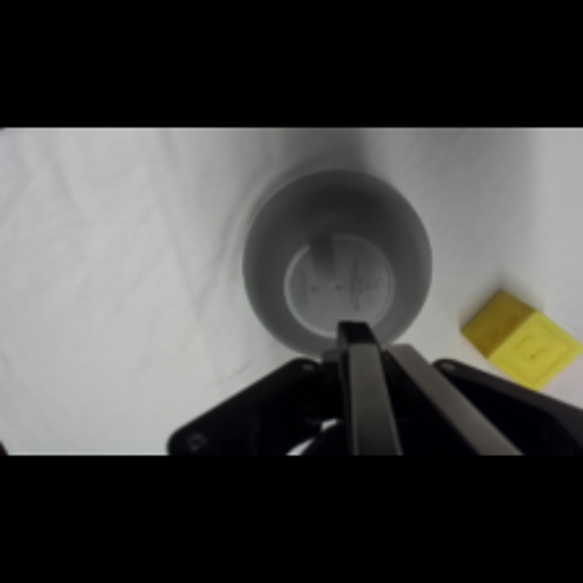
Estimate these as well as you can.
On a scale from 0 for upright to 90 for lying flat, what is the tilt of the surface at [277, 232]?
51°.

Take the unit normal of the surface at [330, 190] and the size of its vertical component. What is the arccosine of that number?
50°.

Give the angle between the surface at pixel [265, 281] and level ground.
30°.

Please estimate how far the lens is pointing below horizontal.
74°.

